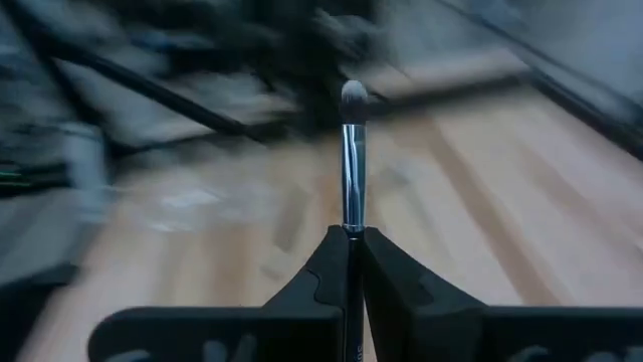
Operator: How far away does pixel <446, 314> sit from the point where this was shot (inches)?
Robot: Looks like 1.9 inches.
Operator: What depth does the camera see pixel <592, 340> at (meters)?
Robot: 0.036 meters, roughly.
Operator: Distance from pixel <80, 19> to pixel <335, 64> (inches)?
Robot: Looks like 13.6 inches.
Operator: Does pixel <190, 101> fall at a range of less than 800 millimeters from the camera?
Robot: Yes
